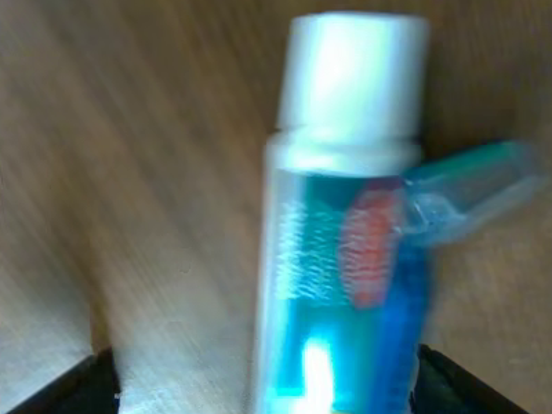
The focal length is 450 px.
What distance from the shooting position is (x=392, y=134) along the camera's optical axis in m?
0.078

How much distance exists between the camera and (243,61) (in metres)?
0.084

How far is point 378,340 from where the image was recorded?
8.9 cm

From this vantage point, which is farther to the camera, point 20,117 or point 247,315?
point 247,315

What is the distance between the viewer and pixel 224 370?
0.105m

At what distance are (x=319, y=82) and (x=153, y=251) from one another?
0.048m

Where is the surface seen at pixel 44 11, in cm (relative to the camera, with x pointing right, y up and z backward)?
(-3.9, 3.3, -7.5)

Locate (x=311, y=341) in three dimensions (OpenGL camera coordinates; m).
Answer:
(0.007, -0.026, -0.085)

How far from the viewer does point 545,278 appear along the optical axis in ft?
0.385

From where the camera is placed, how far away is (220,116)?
0.087 m

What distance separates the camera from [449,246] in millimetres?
108

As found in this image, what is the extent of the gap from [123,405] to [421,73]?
0.099 meters

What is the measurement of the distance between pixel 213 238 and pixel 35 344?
44mm

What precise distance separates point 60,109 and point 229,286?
0.049 m

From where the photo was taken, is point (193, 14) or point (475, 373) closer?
point (193, 14)

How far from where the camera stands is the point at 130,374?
0.328ft

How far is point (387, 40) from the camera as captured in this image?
72 millimetres

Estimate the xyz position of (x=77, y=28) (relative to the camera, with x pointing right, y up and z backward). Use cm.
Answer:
(-3.4, 3.1, -7.7)

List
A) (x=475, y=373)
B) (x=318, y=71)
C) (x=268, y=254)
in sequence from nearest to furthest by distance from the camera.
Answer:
1. (x=318, y=71)
2. (x=268, y=254)
3. (x=475, y=373)

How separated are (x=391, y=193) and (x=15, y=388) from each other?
8.9cm

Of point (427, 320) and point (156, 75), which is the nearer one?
point (156, 75)

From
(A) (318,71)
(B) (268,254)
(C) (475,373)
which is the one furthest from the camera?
(C) (475,373)
